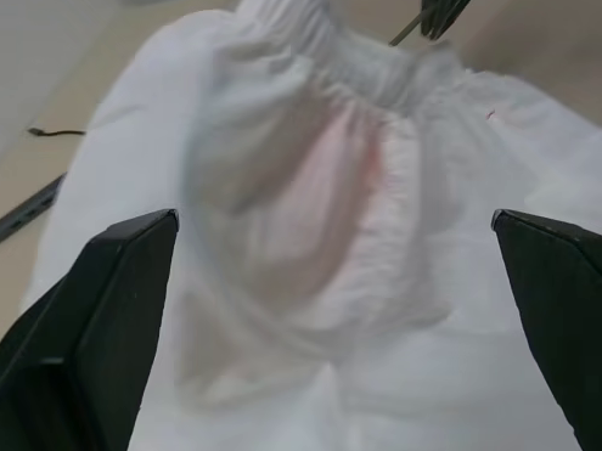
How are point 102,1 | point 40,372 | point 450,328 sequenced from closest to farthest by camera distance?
point 40,372, point 450,328, point 102,1

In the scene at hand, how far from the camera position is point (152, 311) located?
0.087m

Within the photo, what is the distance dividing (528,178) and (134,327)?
0.318 metres

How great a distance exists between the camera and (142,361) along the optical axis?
0.266 feet

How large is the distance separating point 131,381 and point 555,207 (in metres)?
0.312

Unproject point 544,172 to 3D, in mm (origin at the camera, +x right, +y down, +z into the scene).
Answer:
(167, -37, 332)

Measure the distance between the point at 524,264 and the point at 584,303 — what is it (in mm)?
20

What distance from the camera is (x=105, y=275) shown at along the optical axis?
71 millimetres

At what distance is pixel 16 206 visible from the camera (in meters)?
0.559

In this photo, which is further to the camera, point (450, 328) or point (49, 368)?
point (450, 328)

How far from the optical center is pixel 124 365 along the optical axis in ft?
0.241

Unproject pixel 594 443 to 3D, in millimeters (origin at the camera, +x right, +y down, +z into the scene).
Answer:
(44, 33, 75)

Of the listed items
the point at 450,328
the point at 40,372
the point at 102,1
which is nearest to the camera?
the point at 40,372

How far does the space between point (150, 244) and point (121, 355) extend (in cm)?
2.1

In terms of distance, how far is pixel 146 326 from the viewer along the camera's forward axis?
8.3 cm

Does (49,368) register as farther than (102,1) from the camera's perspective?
No

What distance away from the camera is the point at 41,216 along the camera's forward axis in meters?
0.523

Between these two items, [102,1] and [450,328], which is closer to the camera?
[450,328]

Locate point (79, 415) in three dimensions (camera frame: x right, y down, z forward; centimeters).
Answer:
(-3.0, 2.5, 6.4)

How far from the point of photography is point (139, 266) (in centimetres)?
8.0

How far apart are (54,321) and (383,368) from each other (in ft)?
0.804

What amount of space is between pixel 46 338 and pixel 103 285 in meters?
0.010

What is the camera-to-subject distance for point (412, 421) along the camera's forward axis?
0.271m
